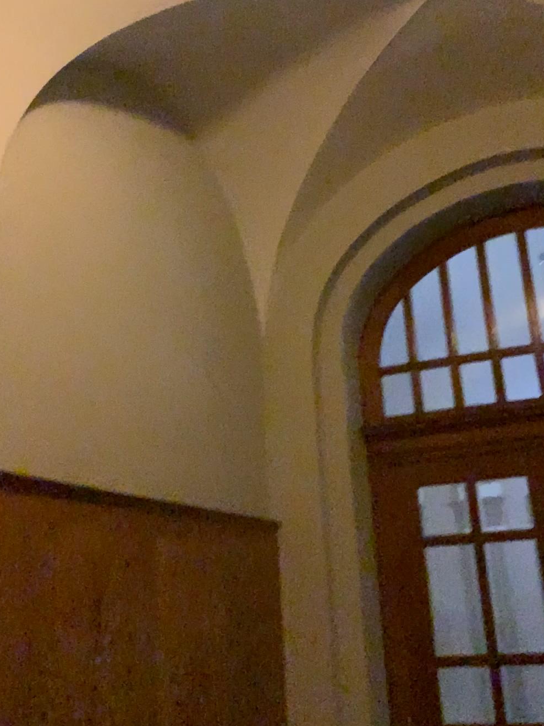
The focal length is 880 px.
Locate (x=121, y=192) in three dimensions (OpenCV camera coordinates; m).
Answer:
(-0.76, -0.86, 4.44)

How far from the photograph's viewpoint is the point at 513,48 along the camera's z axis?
4.88m

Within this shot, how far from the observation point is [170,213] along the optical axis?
492 centimetres

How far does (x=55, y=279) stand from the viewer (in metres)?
3.82

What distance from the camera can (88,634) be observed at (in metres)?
3.60

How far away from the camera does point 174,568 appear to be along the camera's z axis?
14.1 feet

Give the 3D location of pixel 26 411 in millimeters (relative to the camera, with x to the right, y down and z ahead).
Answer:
(-965, 190, 3495)

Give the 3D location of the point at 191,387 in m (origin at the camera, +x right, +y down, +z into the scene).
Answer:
(-0.44, 0.13, 4.82)

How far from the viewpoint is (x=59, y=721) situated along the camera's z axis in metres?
3.37

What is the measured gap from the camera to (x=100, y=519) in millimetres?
3809

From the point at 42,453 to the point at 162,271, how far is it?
4.83ft

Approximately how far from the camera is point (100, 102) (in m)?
4.39

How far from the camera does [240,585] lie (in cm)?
496
